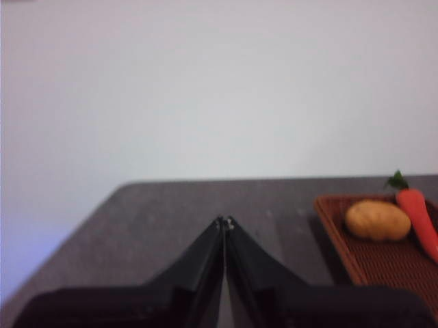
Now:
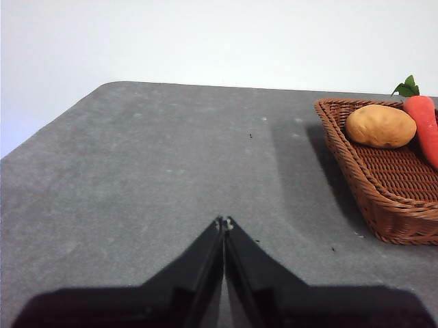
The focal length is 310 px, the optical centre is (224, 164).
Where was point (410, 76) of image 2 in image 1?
[398, 172]
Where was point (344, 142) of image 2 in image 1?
[342, 247]
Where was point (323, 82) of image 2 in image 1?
[321, 170]
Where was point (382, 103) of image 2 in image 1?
[375, 198]
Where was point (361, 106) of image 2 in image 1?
[356, 203]
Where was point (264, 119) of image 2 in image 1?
[269, 213]
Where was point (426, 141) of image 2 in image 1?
[422, 235]
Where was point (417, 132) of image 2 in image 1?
[413, 226]
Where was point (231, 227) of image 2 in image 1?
on the gripper
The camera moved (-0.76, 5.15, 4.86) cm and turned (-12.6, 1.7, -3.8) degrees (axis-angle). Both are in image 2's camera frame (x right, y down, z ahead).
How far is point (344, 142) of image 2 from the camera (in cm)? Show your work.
Match in image 1: (342, 247)
Lens distortion: small
With the camera's turn undone = (342, 247) rotated by (12.6, -1.7, 3.8) degrees = (324, 183)
Disparity in y = 183 − 142 = 41 px
Pixels from centre = 183 − 164 = 19 px
Depth = (focal length × move down − pixels from centre × move ahead) / disparity = (310 × 5.15 − 19 × 4.86) / 41 = (1596.5 − 92.34) / 41 = 1504.16 / 41 = 36.7 cm
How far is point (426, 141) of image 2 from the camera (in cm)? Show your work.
Match in image 1: (422, 235)
Lens distortion: small
With the camera's turn undone = (422, 235) rotated by (12.6, -1.7, 3.8) degrees = (401, 177)
Disparity in y = 177 − 141 = 36 px
Pixels from centre = 177 − 164 = 13 px
Depth = (focal length × move down − pixels from centre × move ahead) / disparity = (310 × 5.15 − 13 × 4.86) / 36 = (1596.5 − 63.18) / 36 = 1533.32 / 36 = 42.6 cm
